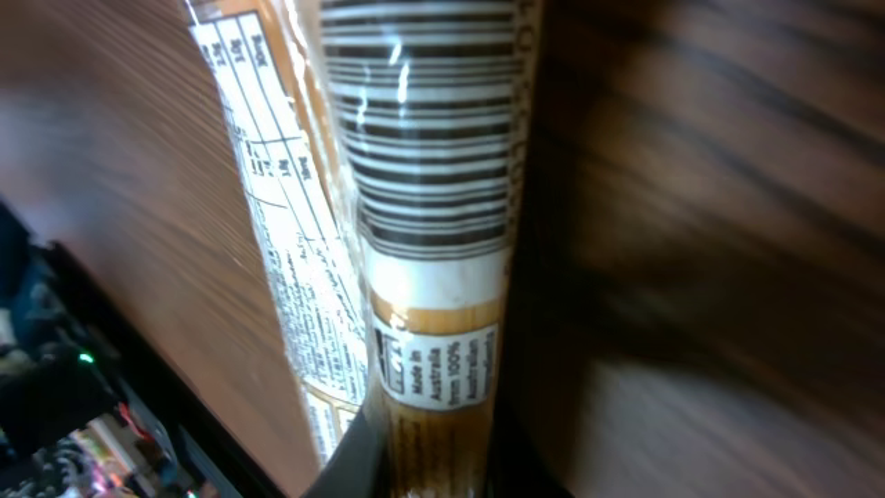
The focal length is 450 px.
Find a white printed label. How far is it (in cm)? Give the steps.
Location: (437, 367)
Opposite edges: (380, 362), (494, 369)
Size in the image = sqrt((494 - 380)**2 + (369 - 362)**2) = 114 px
True size ~ 1.7 cm
Depth = focal length * true size / size in the image = 450 * 1.7 / 114 = 6.7 cm
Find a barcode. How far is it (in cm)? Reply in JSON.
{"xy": [422, 61], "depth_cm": 5.3}
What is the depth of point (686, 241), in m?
0.072
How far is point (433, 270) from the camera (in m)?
0.061
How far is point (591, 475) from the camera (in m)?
0.110
